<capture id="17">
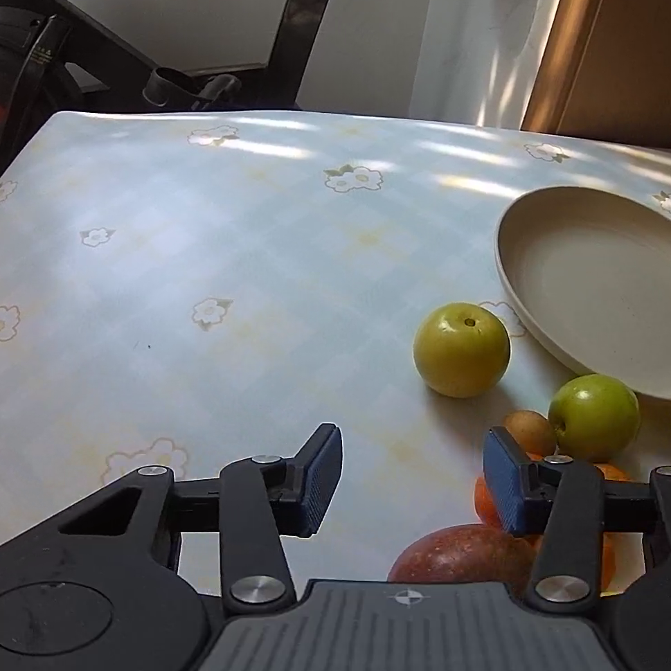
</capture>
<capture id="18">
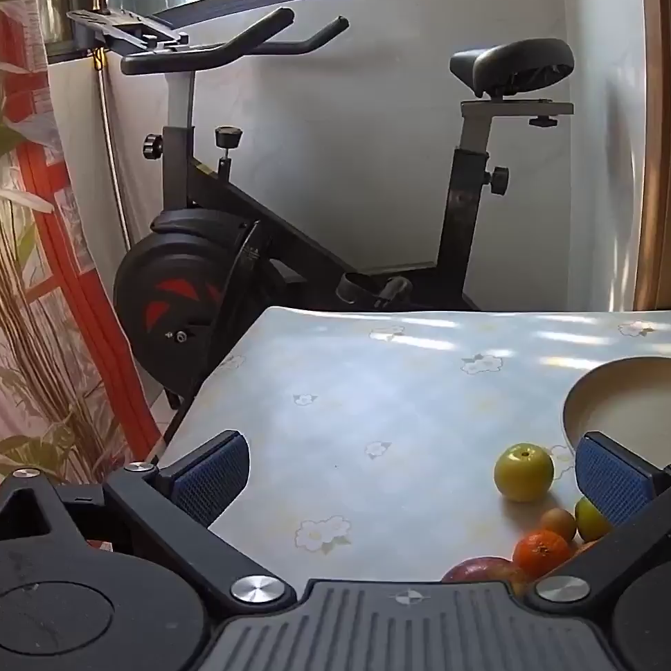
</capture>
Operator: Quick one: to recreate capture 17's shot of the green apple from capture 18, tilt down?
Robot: yes
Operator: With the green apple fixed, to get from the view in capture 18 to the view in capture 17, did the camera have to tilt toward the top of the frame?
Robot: no
